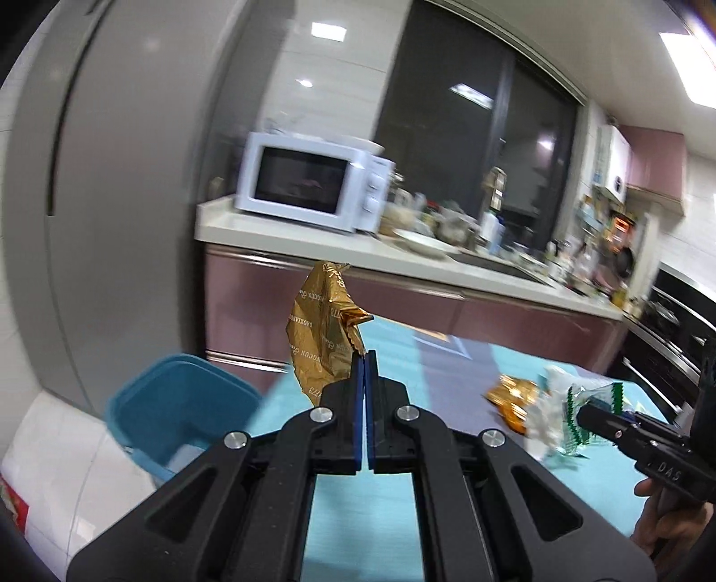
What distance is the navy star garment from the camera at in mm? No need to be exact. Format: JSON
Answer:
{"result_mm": null}
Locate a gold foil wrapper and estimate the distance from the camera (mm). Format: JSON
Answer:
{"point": [325, 327], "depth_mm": 129}
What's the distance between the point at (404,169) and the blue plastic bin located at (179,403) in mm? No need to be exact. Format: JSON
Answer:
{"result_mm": 1277}
